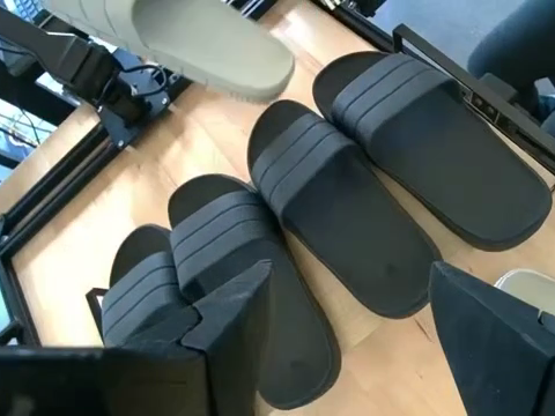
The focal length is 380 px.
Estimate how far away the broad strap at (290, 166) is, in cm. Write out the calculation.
True size ~ 8.5 cm
Endpoints: (262, 194), (332, 126)
Size in the image = sqrt((332 - 262)**2 + (194 - 126)**2) = 98 px
Depth = focal length * true size / size in the image = 380 * 8.5 / 98 = 33.0 cm
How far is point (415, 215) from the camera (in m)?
0.31
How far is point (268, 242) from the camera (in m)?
0.32
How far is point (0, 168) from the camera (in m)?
2.15
